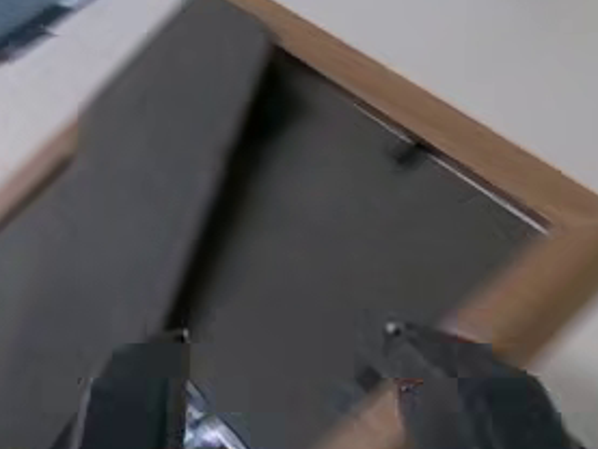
[request] Not the pixel distance, the real one: how far is the surface at 525,432 from the surface at 376,76, in inches? Roughly is fine.
[reply] about 5 inches
[request] Identify whichever of the surface at 480,240 and the surface at 264,20 lies farther from the camera.
[reply] the surface at 264,20
[request] What's the camera's distance to the surface at 376,76, in inches? Roughly is fine.
[reply] about 8 inches
[request] What's the camera depth reading for the surface at 525,432, in inches? Roughly is fine.
[reply] about 3 inches
[request] Depth order question: does the surface at 422,288 come after the surface at 141,434 going away from the camera?
[reply] yes
[request] Camera-to-surface at 141,428 range, in inches? Roughly is fine.
[reply] about 3 inches
[request] how far apart the surface at 422,288 and the surface at 141,428
Answer in inches. Roughly is fine.
[reply] about 4 inches
[request] Please compute the straight-line distance between the surface at 141,434 and the surface at 264,20. Answer in inches. Roughly is fine.
[reply] about 6 inches
